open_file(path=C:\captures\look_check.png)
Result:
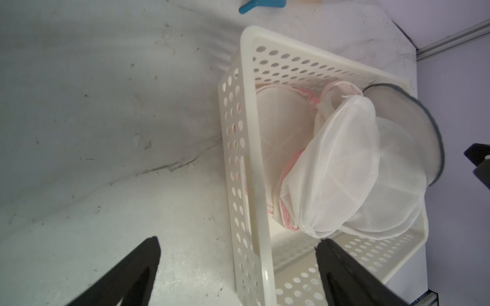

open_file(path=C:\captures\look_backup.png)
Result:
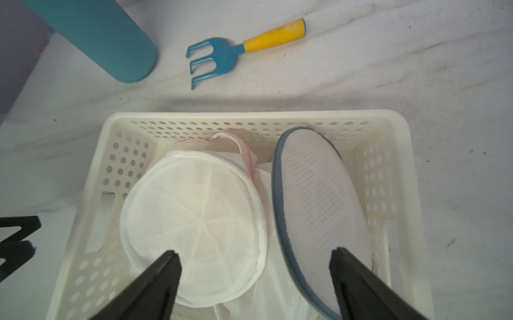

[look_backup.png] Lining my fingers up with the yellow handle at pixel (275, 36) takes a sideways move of 3 cm right.
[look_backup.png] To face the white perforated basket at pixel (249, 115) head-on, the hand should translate 1 cm left and 4 cm up.
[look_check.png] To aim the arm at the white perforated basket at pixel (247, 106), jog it 1 cm right and 6 cm up.
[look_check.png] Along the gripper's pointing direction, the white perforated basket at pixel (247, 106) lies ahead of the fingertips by 7 cm.
